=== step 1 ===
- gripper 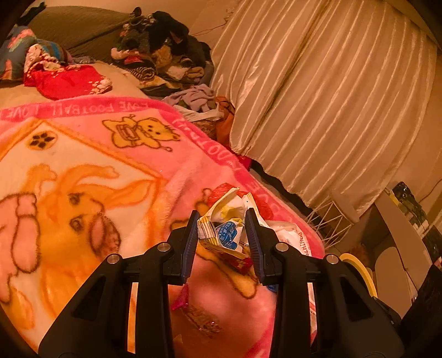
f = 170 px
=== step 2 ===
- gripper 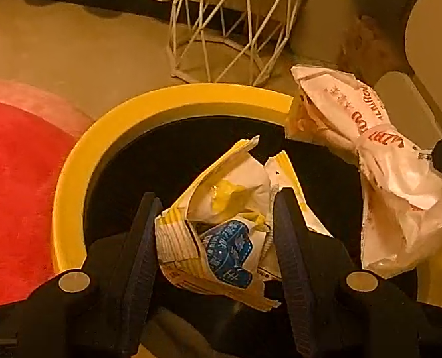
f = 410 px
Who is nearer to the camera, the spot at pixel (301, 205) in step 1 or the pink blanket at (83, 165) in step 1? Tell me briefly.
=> The pink blanket at (83, 165) in step 1 is nearer the lens.
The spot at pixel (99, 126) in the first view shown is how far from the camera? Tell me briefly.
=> Approximately 34.8cm.
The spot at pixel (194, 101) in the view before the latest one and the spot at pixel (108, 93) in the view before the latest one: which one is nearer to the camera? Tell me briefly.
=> the spot at pixel (108, 93) in the view before the latest one
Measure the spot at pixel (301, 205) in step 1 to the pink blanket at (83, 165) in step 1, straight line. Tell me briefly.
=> Roughly 162.1cm.
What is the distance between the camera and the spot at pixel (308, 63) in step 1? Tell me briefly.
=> Estimated at 106.7cm.
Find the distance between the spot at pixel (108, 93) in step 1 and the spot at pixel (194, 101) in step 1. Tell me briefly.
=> That's roughly 82.4cm.
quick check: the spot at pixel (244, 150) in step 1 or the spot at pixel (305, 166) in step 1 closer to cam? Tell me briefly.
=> That's the spot at pixel (305, 166) in step 1.
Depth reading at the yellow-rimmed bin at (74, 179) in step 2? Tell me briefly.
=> It's 23.1cm away.
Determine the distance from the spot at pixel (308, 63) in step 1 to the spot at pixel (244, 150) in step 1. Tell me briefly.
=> It comes to 101.2cm.
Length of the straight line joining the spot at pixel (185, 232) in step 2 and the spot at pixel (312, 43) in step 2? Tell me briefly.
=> Best guess: 145.6cm.
